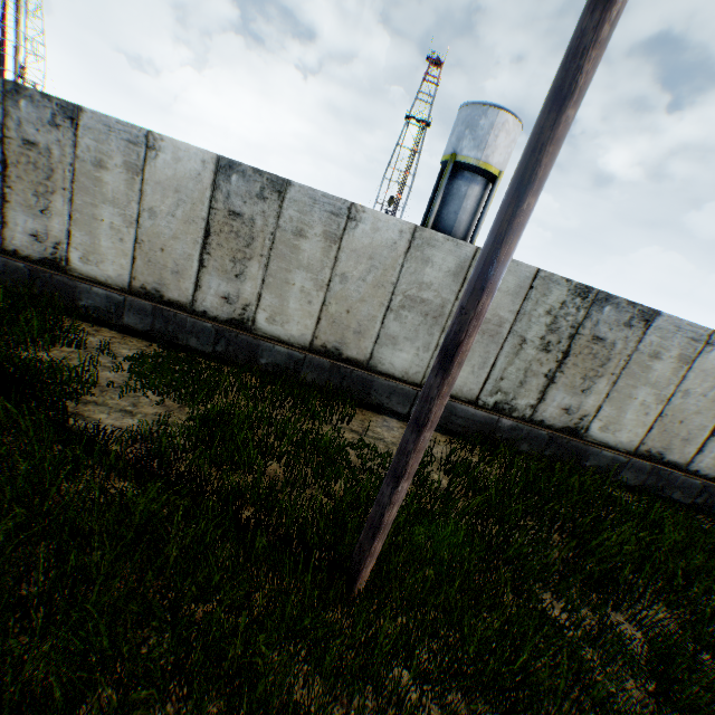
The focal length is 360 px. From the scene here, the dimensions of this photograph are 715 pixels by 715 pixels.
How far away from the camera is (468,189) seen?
882 inches

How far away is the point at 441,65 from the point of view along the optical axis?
204 feet

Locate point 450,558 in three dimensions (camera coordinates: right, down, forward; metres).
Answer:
(1.13, 2.43, 4.34)

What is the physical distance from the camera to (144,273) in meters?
6.91

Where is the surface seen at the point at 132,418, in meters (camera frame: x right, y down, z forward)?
(-3.14, 0.85, 4.98)

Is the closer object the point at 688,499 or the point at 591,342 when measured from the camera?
the point at 591,342

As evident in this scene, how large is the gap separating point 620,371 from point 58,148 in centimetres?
1131

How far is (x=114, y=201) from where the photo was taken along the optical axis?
21.4 feet

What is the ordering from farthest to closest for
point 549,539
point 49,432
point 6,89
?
point 6,89
point 549,539
point 49,432

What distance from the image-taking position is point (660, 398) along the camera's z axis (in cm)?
735

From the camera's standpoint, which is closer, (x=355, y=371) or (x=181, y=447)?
(x=181, y=447)

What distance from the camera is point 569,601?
13.6ft

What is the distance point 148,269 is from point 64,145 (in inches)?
94.2

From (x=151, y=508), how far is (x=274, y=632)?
1.73 meters

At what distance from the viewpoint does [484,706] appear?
2881 millimetres

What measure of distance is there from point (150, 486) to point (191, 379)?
10.4 feet

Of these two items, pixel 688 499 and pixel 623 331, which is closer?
pixel 623 331

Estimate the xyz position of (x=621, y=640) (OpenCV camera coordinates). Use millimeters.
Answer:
(2923, 3133, 3955)

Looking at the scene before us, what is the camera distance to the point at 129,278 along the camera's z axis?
6.95 m

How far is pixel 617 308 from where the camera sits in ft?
22.4

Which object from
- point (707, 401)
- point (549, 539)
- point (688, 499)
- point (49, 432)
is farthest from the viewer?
point (688, 499)

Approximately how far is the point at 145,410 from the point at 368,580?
3.92 metres

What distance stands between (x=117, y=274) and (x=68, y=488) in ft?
16.5
